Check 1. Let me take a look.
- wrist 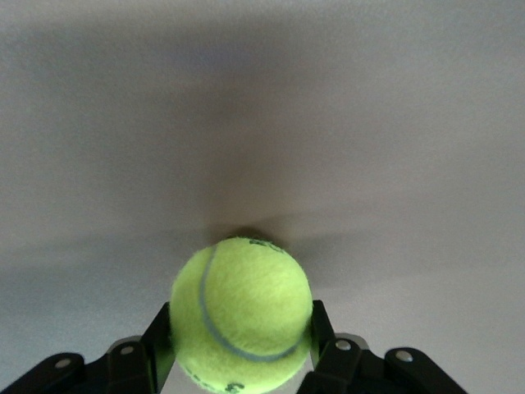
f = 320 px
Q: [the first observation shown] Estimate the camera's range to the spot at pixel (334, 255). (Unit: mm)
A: 163 millimetres
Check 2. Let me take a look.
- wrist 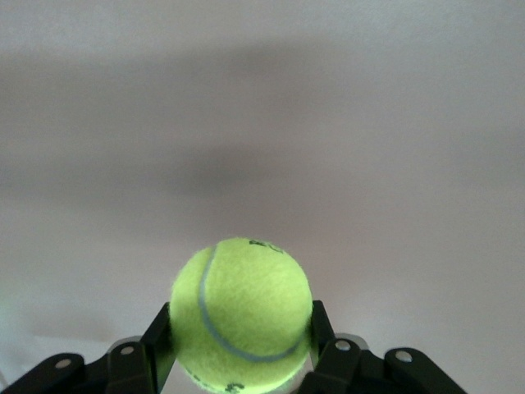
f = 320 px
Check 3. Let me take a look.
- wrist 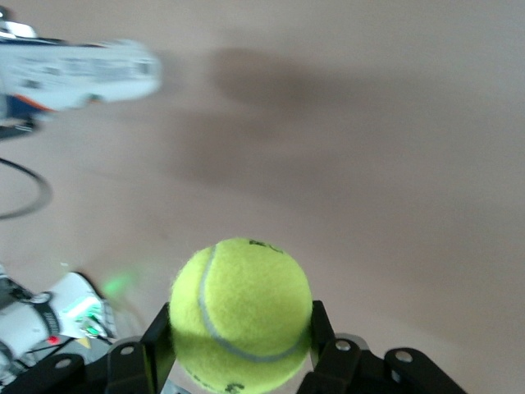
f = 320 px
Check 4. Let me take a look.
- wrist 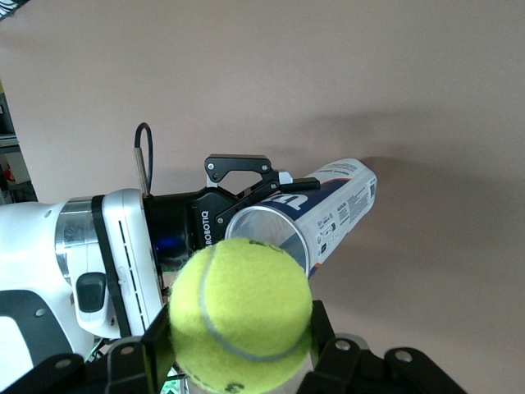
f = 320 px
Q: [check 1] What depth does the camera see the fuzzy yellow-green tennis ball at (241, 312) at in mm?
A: 119 millimetres
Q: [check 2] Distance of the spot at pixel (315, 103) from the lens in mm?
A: 354 millimetres
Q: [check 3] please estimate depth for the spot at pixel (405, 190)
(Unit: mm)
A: 402 millimetres
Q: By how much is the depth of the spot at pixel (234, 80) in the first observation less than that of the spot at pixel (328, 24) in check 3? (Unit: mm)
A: 258 millimetres
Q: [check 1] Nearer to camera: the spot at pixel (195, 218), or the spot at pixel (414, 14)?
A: the spot at pixel (414, 14)
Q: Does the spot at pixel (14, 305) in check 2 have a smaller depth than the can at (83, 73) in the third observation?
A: no
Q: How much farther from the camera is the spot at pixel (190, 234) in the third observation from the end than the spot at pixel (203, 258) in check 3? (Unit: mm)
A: 340 millimetres
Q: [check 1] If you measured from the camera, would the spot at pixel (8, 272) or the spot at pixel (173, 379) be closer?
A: the spot at pixel (8, 272)
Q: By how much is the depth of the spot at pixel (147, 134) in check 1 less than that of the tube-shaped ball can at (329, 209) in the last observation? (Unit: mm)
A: 132 millimetres
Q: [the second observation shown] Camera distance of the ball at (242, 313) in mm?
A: 114 millimetres
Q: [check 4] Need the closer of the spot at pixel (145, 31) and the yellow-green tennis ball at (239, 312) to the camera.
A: the yellow-green tennis ball at (239, 312)
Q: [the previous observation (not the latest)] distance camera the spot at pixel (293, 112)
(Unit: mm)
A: 438 millimetres
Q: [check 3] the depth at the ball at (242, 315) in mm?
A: 115 millimetres
